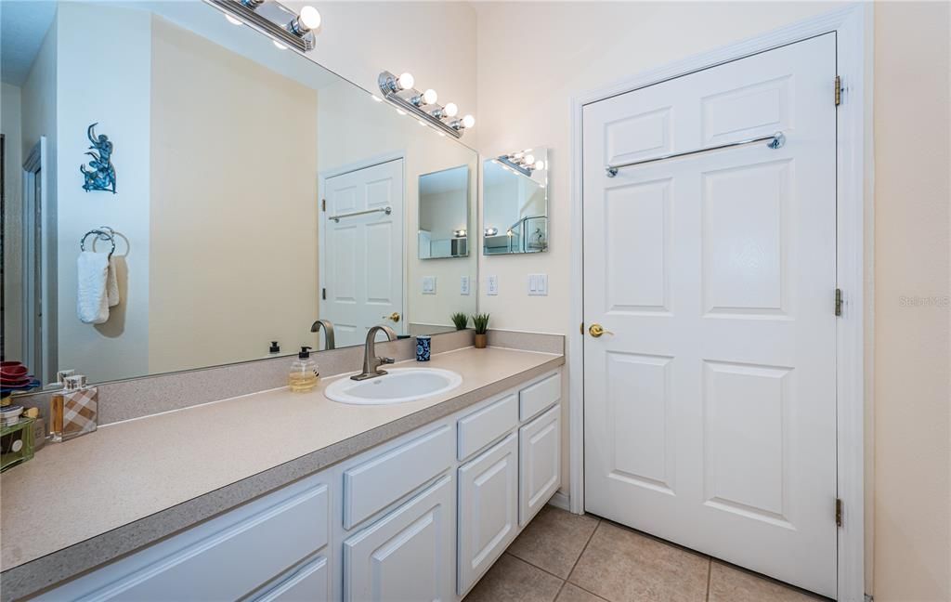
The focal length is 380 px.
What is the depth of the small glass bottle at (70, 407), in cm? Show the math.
Endpoints: (72, 372), (72, 438)
True size ~ 14.9 cm
Size in the image = 438 - 372 = 66 px
Depth = focal length * true size / size in the image = 380 * 14.9 / 66 = 85.8 cm
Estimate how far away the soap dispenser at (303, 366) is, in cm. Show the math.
Endpoints: (303, 346), (303, 392)
True size ~ 15.3 cm
Size in the image = 392 - 346 = 46 px
Depth = focal length * true size / size in the image = 380 * 15.3 / 46 = 126.4 cm
